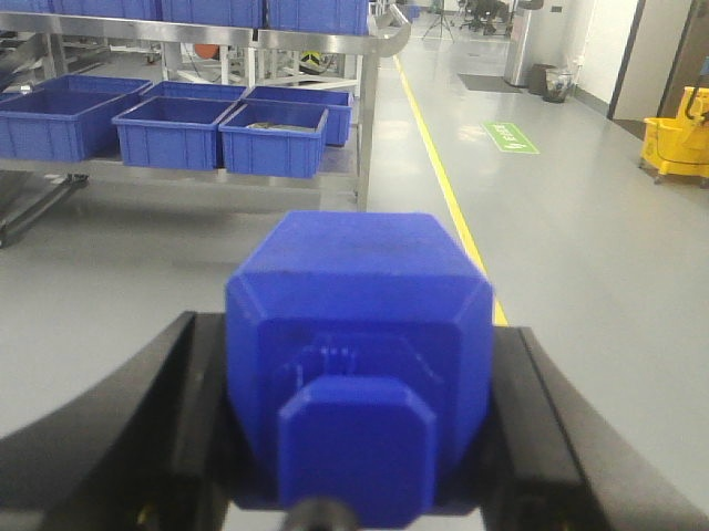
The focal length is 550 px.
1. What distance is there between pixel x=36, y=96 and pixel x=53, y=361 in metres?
Best guess: 1.19 m.
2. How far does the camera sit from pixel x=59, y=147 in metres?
Depth: 1.96 m.
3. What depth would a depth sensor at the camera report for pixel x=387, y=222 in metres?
Pixel x=387, y=222 sits about 0.12 m away.
